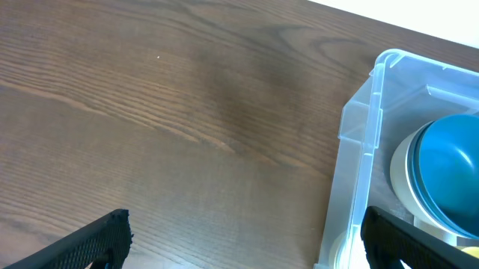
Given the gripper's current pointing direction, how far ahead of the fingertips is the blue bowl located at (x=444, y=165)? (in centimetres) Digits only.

25.0

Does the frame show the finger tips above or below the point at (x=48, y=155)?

below

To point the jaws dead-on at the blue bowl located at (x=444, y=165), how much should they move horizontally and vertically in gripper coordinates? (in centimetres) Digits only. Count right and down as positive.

32.2, 13.8

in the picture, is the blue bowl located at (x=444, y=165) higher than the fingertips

yes

